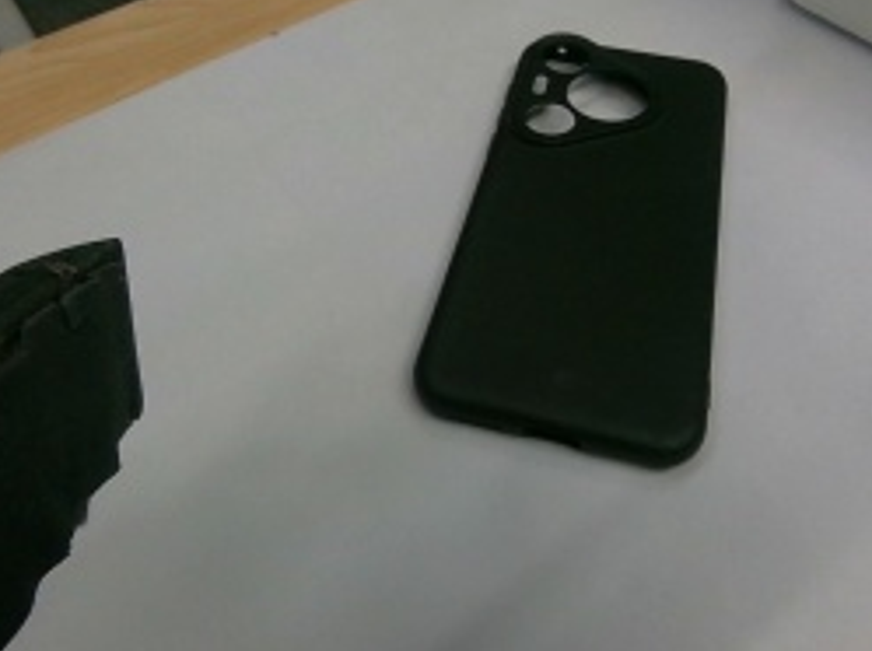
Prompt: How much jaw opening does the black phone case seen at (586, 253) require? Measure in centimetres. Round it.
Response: 8 centimetres

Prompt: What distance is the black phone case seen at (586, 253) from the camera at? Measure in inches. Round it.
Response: 9 inches

